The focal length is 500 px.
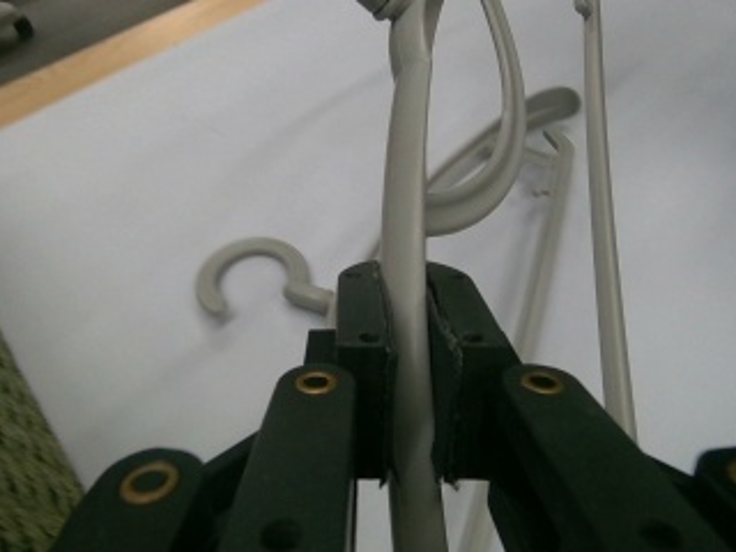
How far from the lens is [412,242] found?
103mm

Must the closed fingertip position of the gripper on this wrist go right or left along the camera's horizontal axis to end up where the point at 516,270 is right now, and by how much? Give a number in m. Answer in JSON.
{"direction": "right", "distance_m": 0.081}

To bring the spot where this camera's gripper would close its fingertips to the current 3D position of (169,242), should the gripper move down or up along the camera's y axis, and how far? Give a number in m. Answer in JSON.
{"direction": "up", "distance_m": 0.029}

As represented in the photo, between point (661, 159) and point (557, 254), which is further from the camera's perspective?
point (661, 159)

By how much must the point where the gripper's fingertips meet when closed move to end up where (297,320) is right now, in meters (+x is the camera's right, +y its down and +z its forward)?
(-0.045, 0.018, 0.165)

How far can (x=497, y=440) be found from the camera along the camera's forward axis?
7.7 centimetres

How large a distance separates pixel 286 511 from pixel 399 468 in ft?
0.13

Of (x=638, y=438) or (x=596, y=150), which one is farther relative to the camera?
(x=596, y=150)

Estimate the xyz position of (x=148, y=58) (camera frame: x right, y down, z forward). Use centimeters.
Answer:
(-19.2, -19.0, 42.7)

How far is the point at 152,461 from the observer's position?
0.199ft

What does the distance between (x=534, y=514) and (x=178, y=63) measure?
1.498 feet

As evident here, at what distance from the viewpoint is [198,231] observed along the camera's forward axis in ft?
1.04

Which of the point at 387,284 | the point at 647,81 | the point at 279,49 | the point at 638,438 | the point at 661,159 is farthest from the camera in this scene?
the point at 279,49

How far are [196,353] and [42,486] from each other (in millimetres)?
93

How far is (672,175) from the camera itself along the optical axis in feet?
1.10

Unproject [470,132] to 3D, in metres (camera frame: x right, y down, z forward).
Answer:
(0.074, -0.105, 0.366)

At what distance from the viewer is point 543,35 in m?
0.43

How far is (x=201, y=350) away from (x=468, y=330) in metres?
0.22

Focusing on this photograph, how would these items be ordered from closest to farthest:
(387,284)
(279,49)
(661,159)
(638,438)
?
(387,284) → (638,438) → (661,159) → (279,49)

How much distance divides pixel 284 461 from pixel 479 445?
0.04 m

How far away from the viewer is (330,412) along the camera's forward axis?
6.6cm

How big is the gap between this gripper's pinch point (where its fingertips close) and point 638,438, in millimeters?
187

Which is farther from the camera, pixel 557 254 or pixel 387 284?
pixel 557 254

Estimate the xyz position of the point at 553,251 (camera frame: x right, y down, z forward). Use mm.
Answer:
(106, -14, 290)

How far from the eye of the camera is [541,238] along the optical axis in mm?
300

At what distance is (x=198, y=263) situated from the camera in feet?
0.99

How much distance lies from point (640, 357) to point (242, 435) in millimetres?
206
